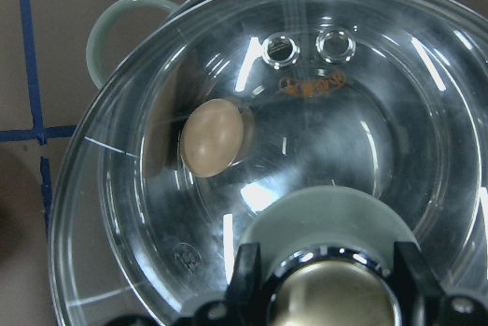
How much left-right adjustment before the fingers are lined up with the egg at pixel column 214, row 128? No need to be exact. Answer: Left by 0.06 m
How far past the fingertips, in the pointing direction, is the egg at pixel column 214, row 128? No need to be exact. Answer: About 0.10 m
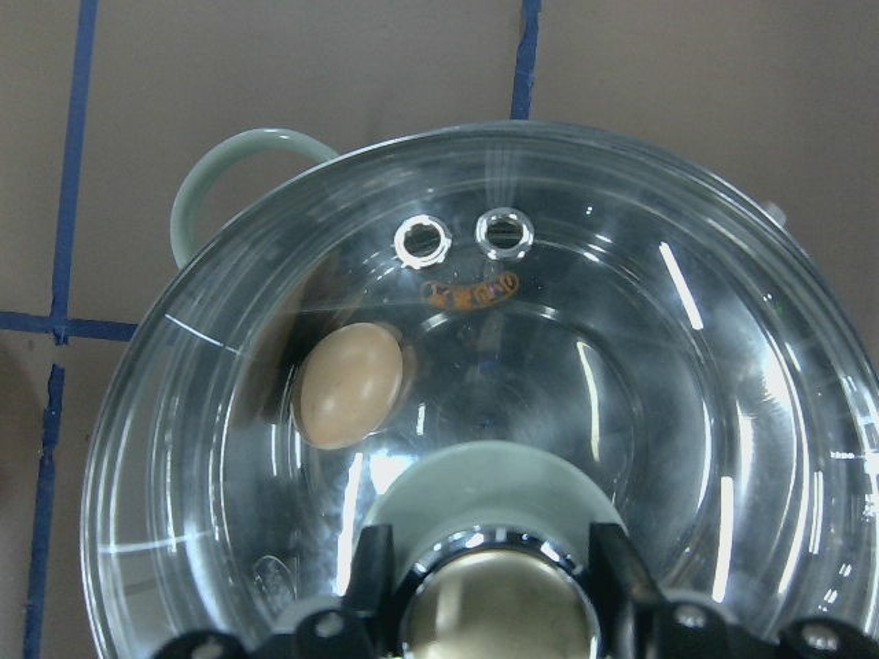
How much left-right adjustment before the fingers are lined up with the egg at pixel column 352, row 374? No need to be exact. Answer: Left by 0.05 m
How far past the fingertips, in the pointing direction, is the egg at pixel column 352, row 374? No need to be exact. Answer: About 0.11 m
